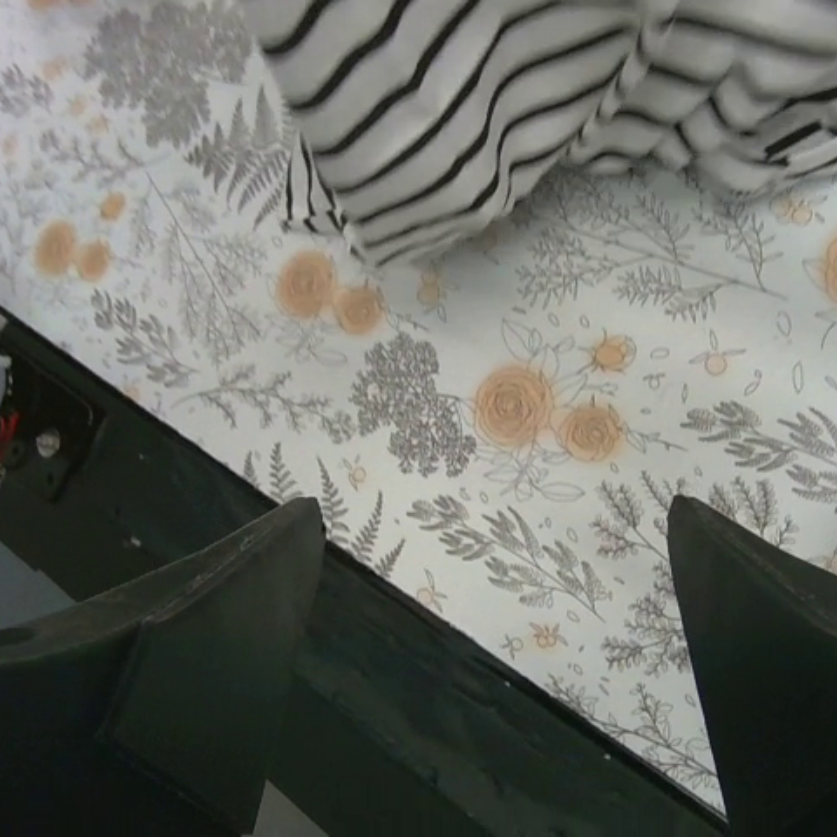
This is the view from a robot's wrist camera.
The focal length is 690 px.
Lateral offset, tool tip to the striped cloth @ <433, 105>?
[A] 2.2 cm left
[B] 2.2 cm right

[A] 2.2 cm left

Give the depth of the striped cloth @ <433, 105> relative to the camera.
[A] 22.7 cm
[B] 35.2 cm
[C] 54.6 cm
[D] 14.7 cm

[A] 22.7 cm

